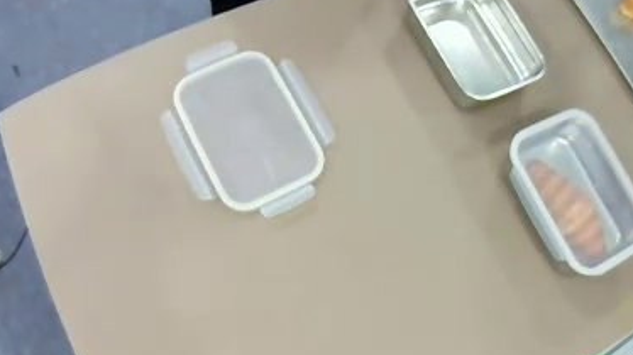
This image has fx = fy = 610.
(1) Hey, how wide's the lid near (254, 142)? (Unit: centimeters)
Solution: Maybe 13.2 centimeters.
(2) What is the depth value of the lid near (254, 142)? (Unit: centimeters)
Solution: Roughly 69.7 centimeters from the viewpoint.
